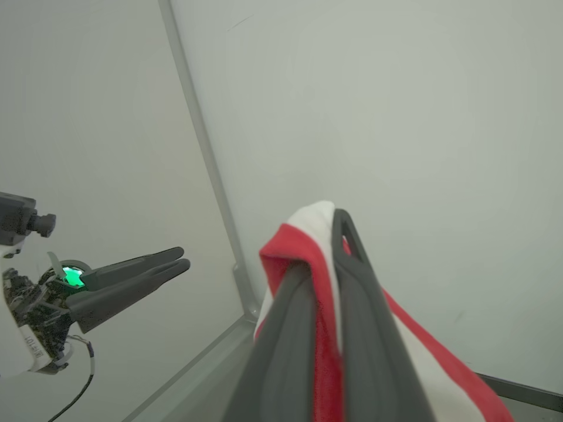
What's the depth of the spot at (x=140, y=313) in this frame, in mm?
Estimated at 671 millimetres.
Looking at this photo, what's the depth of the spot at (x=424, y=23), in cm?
Estimated at 40.4 centimetres.
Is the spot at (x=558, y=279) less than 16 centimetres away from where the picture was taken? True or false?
false
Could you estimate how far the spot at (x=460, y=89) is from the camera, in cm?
Approximately 40.3 centimetres.
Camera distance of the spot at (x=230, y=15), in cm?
Estimated at 62.0 centimetres.
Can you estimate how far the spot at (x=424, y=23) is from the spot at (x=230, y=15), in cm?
Approximately 40.9 centimetres.
